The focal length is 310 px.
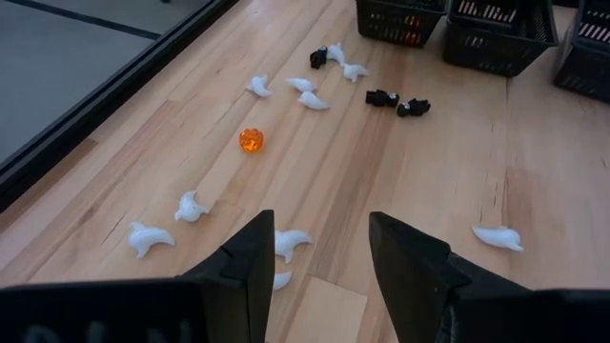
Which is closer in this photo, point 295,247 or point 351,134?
point 295,247

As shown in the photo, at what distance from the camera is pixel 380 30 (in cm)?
39.4

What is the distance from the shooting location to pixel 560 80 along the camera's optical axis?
1.138 feet

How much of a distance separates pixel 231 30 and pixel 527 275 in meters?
0.43

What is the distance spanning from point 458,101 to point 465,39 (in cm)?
7.1

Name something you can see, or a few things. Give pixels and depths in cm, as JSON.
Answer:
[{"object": "orange ball", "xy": [250, 140], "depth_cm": 28.8}]

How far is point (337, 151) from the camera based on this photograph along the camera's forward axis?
29.3cm

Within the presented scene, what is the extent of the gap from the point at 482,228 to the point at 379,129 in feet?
0.42

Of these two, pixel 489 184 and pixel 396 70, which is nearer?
pixel 489 184

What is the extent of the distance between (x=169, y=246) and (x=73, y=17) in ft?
8.62

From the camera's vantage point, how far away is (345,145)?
0.977ft

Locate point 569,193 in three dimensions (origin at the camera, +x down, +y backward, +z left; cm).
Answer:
(1.7, -26.9, -23.2)

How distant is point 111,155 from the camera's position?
285 millimetres

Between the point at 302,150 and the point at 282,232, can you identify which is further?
the point at 302,150

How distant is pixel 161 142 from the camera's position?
29.6 centimetres

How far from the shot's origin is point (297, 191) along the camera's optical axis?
266mm

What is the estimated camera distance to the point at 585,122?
0.32 metres

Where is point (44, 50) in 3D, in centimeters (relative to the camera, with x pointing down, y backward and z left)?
(-74.4, -184.1, 158.3)
